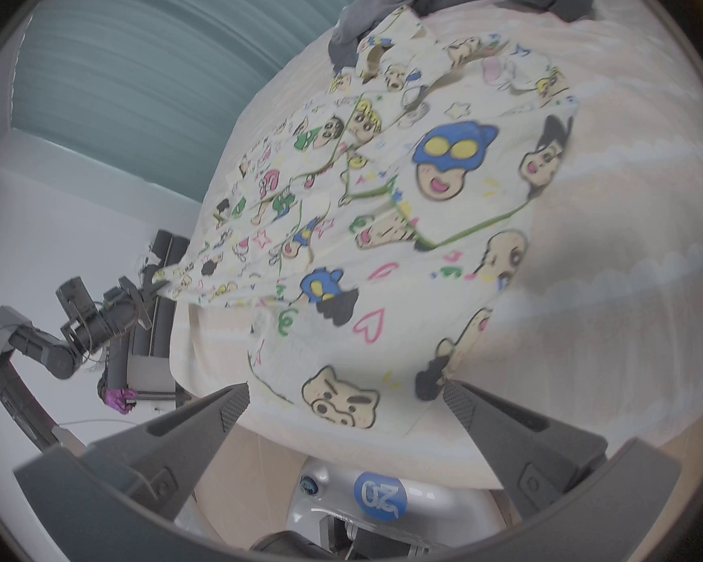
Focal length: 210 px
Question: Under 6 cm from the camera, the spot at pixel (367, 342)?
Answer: No.

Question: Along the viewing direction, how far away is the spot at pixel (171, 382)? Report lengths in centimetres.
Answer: 149.4 cm.

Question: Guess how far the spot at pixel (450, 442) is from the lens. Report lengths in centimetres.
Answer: 9.2 cm.

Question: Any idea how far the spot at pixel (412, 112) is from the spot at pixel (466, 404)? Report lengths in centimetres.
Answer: 23.6 cm.

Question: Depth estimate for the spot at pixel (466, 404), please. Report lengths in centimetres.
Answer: 7.5 cm.

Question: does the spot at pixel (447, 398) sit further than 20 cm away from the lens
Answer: No.

